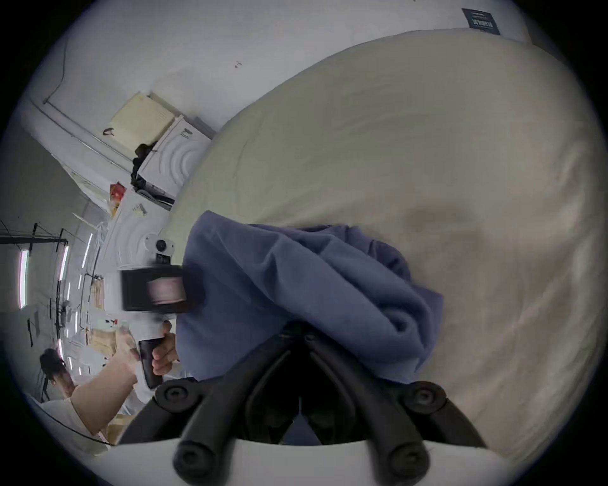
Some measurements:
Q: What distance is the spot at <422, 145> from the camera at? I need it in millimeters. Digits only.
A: 115
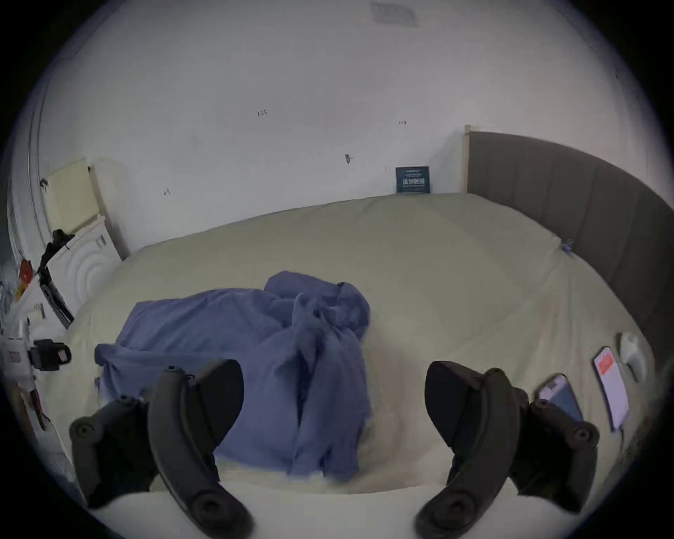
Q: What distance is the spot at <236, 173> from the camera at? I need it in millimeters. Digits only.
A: 788
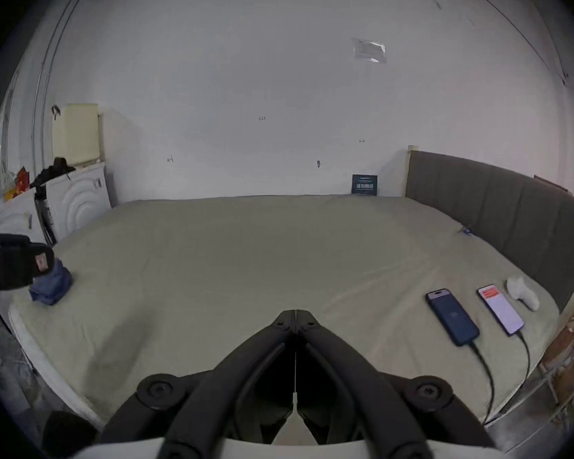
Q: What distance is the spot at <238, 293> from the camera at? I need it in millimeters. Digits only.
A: 390
